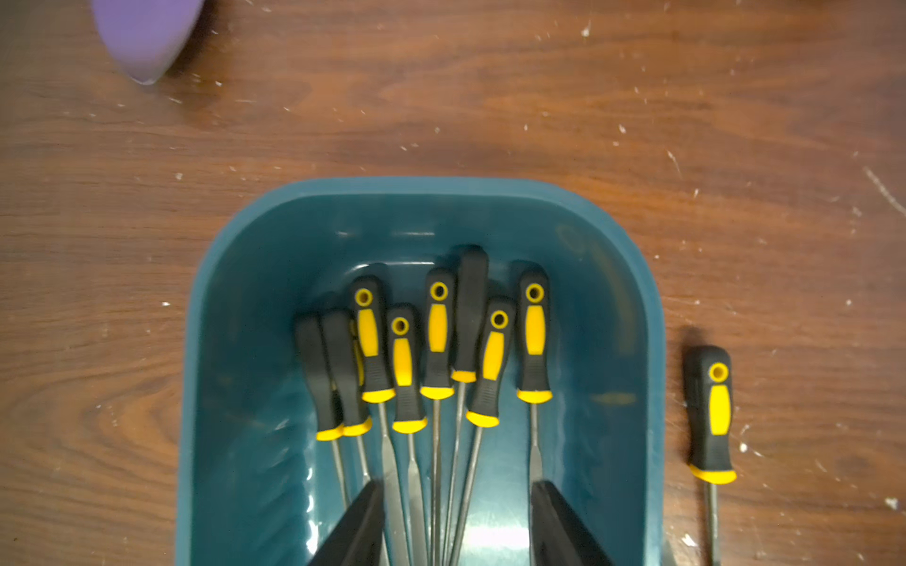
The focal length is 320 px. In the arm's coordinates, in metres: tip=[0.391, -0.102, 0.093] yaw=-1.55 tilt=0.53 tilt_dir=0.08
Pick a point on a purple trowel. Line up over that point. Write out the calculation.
Purple trowel: pixel (143, 28)
Spot straight below the gripper: (458, 416)
Offset right in the picture ≈ -0.173 m
Offset up in the picture ≈ 0.201 m
Picture right, in the arm's axes = (cos(yaw), sin(yaw)) = (cos(-1.55), sin(-1.55)) = (0.021, -1.000)
Picture up, in the arm's axes = (-sin(yaw), cos(yaw)) = (1.000, 0.021)
Move = offset right × picture right + offset up × picture up = -0.173 × (0.021, -1.000) + 0.201 × (1.000, 0.021) = (0.197, 0.177) m
Goal = tip + move = (0.391, -0.102) + (0.197, 0.177) = (0.588, 0.075) m
Distance to move = √(0.197² + 0.177²) = 0.265 m
Lined up before moving (within 0.02 m)? 0.265 ≥ 0.02, so no
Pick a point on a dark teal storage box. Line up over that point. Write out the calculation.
Dark teal storage box: pixel (259, 503)
Spot straight below the gripper: (458, 416)
Offset right in the picture ≈ -0.091 m
Offset up in the picture ≈ -0.029 m
Picture right, in the arm's axes = (cos(yaw), sin(yaw)) = (cos(-1.55), sin(-1.55)) = (0.021, -1.000)
Picture up, in the arm's axes = (-sin(yaw), cos(yaw)) = (1.000, 0.021)
Move = offset right × picture right + offset up × picture up = -0.091 × (0.021, -1.000) + (-0.029) × (1.000, 0.021) = (-0.031, 0.090) m
Goal = tip + move = (0.391, -0.102) + (-0.031, 0.090) = (0.360, -0.012) m
Distance to move = √((-0.031)² + 0.090²) = 0.095 m
Lined up before moving (within 0.02 m)? 0.095 ≥ 0.02, so no
